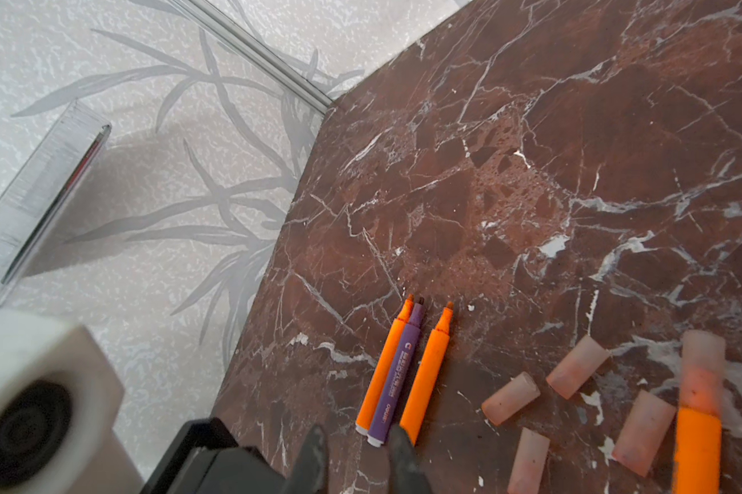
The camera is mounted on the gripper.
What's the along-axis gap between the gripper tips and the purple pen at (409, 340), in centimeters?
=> 19.9 centimeters
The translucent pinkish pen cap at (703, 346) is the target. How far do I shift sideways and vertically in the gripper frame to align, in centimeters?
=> right by 17.1 centimeters, down by 4.5 centimeters
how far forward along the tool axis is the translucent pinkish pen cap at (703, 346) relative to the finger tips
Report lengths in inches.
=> 3.0 inches
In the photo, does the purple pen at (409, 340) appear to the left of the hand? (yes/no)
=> no
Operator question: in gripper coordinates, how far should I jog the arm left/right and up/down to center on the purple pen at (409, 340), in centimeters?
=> right by 5.4 centimeters, down by 15.2 centimeters
